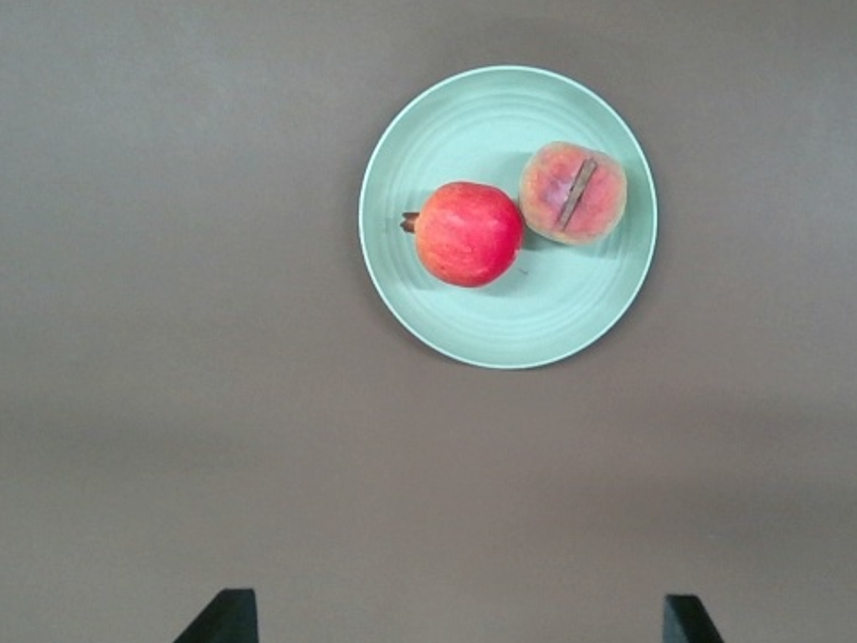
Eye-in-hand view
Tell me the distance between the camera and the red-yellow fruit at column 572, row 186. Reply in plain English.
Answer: It's about 48 cm away.
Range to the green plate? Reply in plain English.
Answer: Approximately 53 cm.
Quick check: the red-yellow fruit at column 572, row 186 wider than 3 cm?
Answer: yes
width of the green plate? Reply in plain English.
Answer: Maybe 22 cm.
